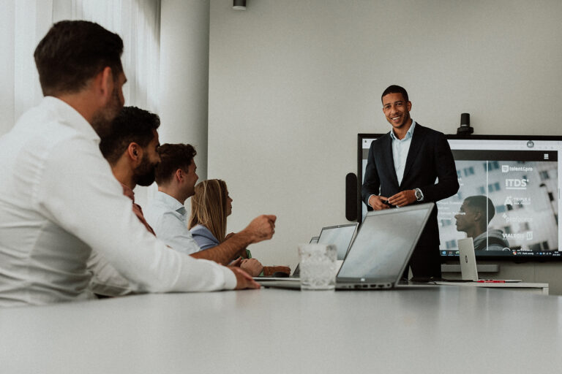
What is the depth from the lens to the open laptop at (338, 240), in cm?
262.9
